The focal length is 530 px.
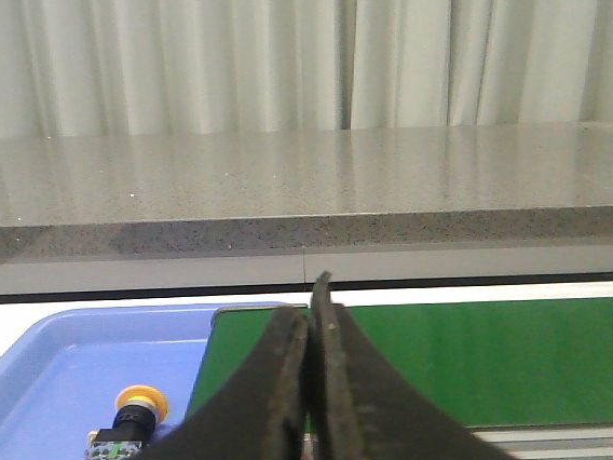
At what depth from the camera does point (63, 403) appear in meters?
0.444

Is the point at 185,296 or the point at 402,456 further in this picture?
the point at 185,296

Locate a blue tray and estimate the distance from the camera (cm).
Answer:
[27,371], 46.8 cm

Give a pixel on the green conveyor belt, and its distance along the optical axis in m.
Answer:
(480, 360), 0.366 m

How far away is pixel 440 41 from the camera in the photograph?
43.45 inches

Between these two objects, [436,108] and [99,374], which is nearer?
[99,374]

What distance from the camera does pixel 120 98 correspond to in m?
1.171

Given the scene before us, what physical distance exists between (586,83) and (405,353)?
101.5 cm

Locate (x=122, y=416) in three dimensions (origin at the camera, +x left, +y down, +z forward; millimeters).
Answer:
(130, 132, 382)

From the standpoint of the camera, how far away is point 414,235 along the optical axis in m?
0.609

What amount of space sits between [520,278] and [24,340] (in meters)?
0.534

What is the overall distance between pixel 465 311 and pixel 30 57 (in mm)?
1093

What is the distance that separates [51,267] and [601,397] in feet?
1.835

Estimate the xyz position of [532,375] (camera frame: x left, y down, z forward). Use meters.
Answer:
(-0.146, 0.094, 0.347)

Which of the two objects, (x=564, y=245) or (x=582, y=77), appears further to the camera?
(x=582, y=77)

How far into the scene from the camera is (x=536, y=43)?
1104mm

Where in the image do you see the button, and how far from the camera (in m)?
(133, 410), 0.386 m

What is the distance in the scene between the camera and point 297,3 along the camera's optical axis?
1087mm

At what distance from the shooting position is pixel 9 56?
3.677ft

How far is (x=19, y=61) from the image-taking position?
3.706 ft
